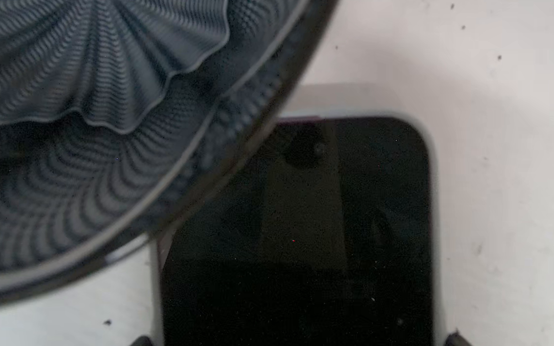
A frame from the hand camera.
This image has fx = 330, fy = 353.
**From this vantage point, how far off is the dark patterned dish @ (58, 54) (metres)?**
0.081 m

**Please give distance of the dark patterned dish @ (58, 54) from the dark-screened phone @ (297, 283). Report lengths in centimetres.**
7.8 cm

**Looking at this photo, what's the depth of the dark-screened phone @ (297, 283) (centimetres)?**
8.7 cm

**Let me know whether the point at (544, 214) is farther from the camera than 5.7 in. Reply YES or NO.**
NO

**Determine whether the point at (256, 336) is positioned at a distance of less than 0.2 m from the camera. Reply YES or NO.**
YES

